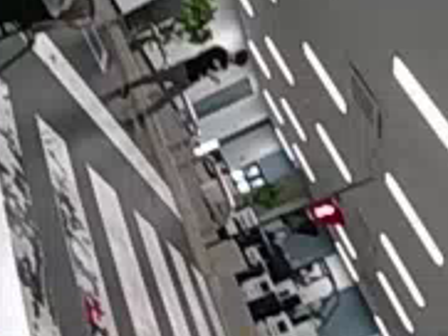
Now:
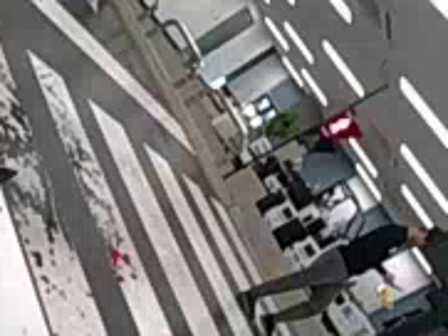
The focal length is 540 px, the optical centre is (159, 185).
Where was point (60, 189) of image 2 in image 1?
[51, 258]
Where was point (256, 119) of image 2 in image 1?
[243, 185]
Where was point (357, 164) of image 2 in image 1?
[337, 242]
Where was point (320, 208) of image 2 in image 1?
[297, 284]
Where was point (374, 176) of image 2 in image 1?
[353, 258]
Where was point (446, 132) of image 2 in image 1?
[426, 231]
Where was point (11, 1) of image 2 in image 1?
[27, 63]
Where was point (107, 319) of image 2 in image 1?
out of view
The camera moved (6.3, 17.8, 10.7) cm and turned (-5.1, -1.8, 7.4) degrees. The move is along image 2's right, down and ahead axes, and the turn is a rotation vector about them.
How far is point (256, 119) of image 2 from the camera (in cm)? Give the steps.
Match in image 1: (243, 185)
Lens distortion: small
Without the rotation = (243, 185) rotated by (5.1, 1.8, -7.4) degrees = (257, 125)
Shift in y = 125 - 119 = 6 px, too small to triangulate
Depth by eye ≈ 875.6 cm
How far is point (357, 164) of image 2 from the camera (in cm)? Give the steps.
Match in image 1: (337, 242)
Lens distortion: small
Without the rotation = (337, 242) rotated by (5.1, 1.8, -7.4) degrees = (358, 170)
Shift in y = 170 - 164 = 6 px, too small to triangulate
Depth by eye ≈ 897.8 cm
